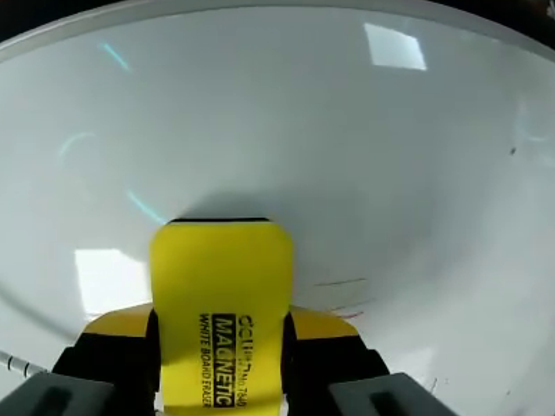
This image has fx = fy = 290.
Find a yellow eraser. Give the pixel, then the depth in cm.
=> <222, 309>, 9.0 centimeters
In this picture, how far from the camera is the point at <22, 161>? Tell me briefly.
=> The point at <22, 161> sits about 10.6 centimeters away.
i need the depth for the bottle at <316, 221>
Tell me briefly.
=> I can't see the bottle here.
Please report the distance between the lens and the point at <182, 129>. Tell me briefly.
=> Estimated at 11.9 centimeters.
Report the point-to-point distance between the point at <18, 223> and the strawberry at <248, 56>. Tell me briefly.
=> I don't see any strawberry in this image.
